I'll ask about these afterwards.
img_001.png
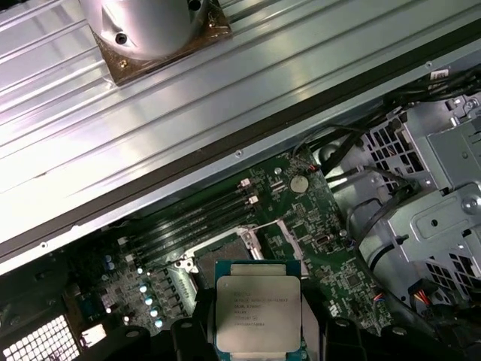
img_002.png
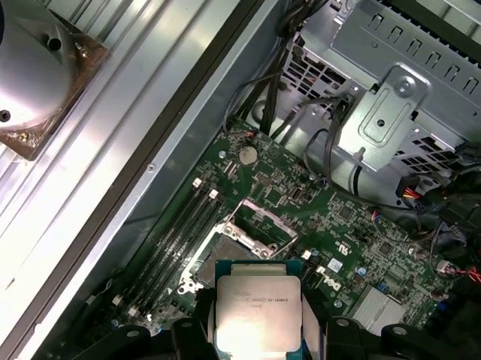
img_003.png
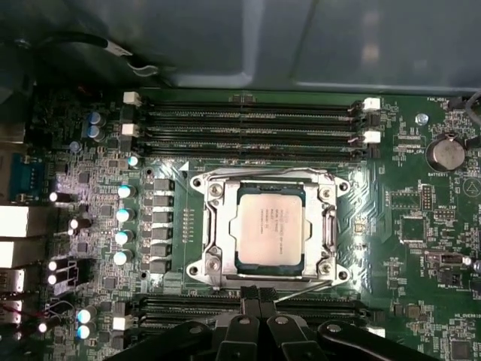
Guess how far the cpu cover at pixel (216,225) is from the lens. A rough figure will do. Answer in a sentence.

The cpu cover at pixel (216,225) appears at a camera distance of 7 in.

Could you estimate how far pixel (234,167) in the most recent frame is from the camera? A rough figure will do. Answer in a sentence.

Along the camera's viewing axis, pixel (234,167) in the most recent frame is 8 in out.

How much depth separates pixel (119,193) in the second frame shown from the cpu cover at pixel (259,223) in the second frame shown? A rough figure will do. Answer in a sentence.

Relative to pixel (119,193) in the second frame shown, the cpu cover at pixel (259,223) in the second frame shown is further back by 6 in.

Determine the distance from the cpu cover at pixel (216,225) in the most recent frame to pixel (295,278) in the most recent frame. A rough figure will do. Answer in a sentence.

The cpu cover at pixel (216,225) in the most recent frame and pixel (295,278) in the most recent frame sit about 2 in from each other.

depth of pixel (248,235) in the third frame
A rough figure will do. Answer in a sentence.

The distance from the camera to pixel (248,235) in the third frame comes out to 7 in.

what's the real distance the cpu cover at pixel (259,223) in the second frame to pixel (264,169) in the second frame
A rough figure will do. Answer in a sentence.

The 3D distance between the cpu cover at pixel (259,223) in the second frame and pixel (264,169) in the second frame comes to 2 in.

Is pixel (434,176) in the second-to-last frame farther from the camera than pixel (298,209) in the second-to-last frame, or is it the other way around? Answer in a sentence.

Comparing pixel (434,176) in the second-to-last frame with pixel (298,209) in the second-to-last frame, the object at greater depth is pixel (298,209) in the second-to-last frame.

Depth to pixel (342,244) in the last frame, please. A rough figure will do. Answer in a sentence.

The estimated depth of pixel (342,244) in the last frame from the camera is 7 in.

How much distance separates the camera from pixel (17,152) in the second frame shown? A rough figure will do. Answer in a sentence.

Along the camera's viewing axis, pixel (17,152) in the second frame shown is 13 in out.

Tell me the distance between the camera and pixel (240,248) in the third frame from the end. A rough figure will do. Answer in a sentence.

The distance from the camera to pixel (240,248) in the third frame from the end comes out to 13 in.

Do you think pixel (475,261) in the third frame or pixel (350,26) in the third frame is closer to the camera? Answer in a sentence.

Looking at pixel (475,261) in the third frame and pixel (350,26) in the third frame, the camera sits closer to pixel (350,26) in the third frame.

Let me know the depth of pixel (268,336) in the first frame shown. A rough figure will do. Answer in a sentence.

The distance between the lens and pixel (268,336) in the first frame shown is 5 in.

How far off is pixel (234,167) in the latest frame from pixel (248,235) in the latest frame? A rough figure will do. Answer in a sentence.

The 3D distance between pixel (248,235) in the latest frame and pixel (234,167) in the latest frame comes to 2 in.

